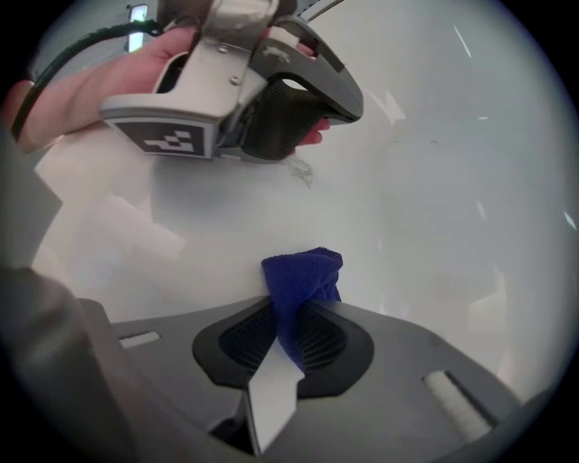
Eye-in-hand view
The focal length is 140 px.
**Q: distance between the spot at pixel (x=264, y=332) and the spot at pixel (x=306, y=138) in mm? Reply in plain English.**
Estimated: 161 mm.

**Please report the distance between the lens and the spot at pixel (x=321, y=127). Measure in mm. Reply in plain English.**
The camera is 106 mm from the spot at pixel (x=321, y=127).

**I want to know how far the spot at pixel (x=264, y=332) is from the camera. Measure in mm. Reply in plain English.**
Close to 84 mm.

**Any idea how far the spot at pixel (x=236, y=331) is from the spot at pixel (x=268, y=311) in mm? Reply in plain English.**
Approximately 32 mm.

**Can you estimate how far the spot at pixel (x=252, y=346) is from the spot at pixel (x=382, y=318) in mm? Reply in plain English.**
Just about 80 mm.

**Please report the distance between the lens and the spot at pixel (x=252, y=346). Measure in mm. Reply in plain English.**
Estimated at 71 mm.

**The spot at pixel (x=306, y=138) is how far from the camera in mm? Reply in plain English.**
Roughly 110 mm.

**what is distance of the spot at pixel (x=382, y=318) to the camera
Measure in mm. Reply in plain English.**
It's about 58 mm away.

